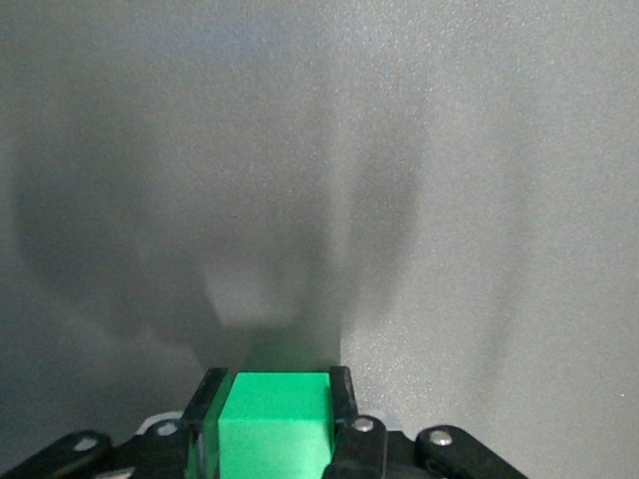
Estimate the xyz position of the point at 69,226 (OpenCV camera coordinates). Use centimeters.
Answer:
(-9.0, -0.5, 15.7)

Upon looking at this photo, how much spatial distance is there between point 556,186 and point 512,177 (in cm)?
1.7

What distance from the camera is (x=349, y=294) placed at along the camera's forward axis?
0.165m

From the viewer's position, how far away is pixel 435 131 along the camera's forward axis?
6.08 inches

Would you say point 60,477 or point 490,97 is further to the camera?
point 490,97

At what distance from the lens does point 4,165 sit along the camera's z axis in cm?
15.2

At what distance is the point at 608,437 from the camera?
0.591ft

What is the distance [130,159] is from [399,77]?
9.6cm

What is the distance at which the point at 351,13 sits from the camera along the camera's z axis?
146 mm

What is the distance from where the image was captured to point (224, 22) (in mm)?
145

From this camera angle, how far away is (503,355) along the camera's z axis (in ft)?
0.564

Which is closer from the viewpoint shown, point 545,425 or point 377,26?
point 377,26

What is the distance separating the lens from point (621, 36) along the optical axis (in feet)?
0.492

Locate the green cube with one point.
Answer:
(272,441)

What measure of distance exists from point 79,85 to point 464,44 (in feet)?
0.426

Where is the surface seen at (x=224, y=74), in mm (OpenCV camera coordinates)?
(-32, -55, 149)

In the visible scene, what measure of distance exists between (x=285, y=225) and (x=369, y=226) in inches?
1.18

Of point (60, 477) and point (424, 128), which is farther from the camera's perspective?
point (424, 128)
